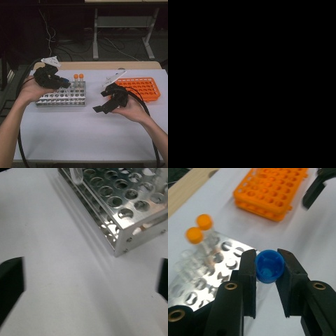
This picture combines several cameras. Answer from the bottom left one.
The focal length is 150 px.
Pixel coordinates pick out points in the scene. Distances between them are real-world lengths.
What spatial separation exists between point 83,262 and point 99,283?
0.040m

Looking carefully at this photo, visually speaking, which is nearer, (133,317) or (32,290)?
(133,317)

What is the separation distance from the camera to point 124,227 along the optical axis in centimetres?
17.8

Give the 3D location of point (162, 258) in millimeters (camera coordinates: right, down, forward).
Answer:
(117, 10, 235)

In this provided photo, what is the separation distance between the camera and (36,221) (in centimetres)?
28.9

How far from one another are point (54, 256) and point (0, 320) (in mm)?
188

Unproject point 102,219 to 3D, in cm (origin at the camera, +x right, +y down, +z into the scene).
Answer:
(2.7, -4.8, 22.4)

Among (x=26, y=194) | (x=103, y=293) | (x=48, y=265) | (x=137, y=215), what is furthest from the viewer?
(x=26, y=194)

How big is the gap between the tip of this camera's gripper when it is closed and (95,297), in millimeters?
119

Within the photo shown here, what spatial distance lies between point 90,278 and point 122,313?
6.3cm

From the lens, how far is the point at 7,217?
0.989 feet

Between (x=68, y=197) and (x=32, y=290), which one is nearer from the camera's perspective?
(x=32, y=290)

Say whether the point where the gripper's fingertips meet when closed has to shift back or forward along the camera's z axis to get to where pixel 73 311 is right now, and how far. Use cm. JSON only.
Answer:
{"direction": "forward", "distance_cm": 9.7}

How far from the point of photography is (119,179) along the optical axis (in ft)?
0.702

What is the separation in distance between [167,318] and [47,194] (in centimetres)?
30.2

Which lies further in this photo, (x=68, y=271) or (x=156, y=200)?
(x=68, y=271)

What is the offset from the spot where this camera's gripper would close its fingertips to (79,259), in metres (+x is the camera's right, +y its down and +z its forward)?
(-0.010, 0.005, 0.133)

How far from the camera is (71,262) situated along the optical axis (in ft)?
0.801

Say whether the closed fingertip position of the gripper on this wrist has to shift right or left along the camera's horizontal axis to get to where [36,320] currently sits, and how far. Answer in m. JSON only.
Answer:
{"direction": "left", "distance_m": 0.070}

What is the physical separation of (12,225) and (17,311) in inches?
6.51

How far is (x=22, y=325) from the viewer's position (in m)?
0.207

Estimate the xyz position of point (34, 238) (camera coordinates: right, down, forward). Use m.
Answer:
(-0.090, -0.023, 0.271)

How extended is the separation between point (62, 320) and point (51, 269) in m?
0.078

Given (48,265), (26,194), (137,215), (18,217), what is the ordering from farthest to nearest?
(26,194), (18,217), (48,265), (137,215)

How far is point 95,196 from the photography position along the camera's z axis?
206 millimetres

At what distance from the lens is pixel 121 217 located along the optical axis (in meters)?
0.187

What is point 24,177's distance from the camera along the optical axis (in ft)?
1.159
